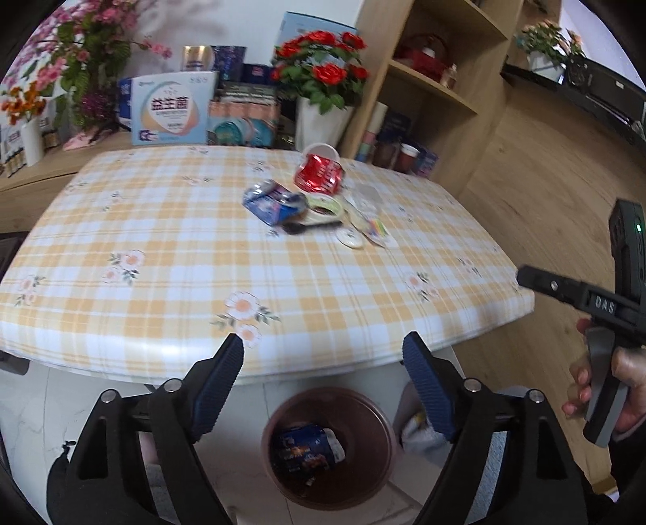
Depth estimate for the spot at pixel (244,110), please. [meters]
The spot at pixel (244,110) has a depth from the camera of 0.547 m.

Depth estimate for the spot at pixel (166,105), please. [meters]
The spot at pixel (166,105) has a depth from the camera of 0.510 m.

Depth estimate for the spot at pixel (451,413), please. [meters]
The spot at pixel (451,413) has a depth from the camera of 0.061 m.

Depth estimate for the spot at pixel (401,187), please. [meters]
The spot at pixel (401,187) has a depth from the camera of 0.683 m.

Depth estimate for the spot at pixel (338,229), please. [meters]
The spot at pixel (338,229) has a depth from the camera of 0.419 m.

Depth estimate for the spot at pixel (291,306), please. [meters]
The spot at pixel (291,306) has a depth from the camera of 0.292 m.

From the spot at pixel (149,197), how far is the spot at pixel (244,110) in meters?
As the crow flies, the spot at pixel (149,197) to the spot at pixel (244,110) is 0.364 m.

